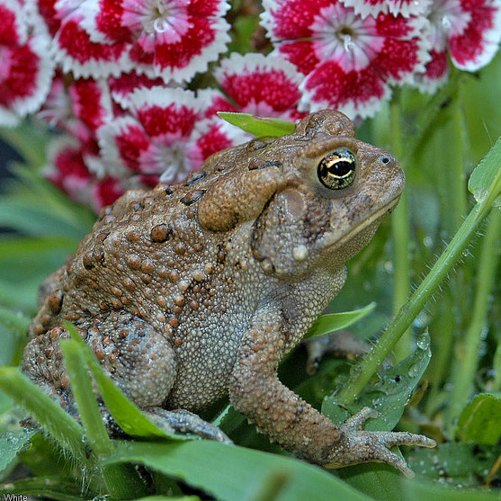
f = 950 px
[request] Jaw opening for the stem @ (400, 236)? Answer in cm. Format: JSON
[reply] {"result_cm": 0.3}
